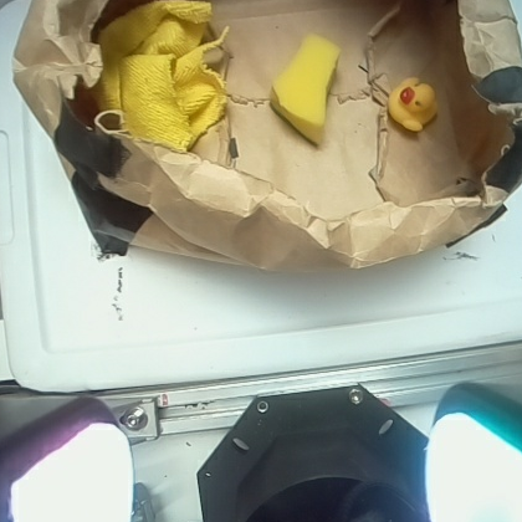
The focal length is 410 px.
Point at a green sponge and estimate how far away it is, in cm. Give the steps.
Location: (308, 87)
Edges: (274, 82), (328, 92)
Apparent size = sqrt((328 - 274)^2 + (92 - 82)^2) = 55 px
Physical size: about 3.6 cm
Distance = focal length * physical size / apparent size = 410 * 3.6 / 55 = 26.8 cm
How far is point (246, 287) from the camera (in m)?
0.277
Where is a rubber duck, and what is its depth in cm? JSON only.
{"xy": [412, 103], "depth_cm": 25.9}
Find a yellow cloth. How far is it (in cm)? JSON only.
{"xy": [157, 85], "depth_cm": 24.5}
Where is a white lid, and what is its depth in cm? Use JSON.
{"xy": [264, 322], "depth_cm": 27.5}
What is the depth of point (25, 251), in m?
0.279
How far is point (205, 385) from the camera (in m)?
0.276
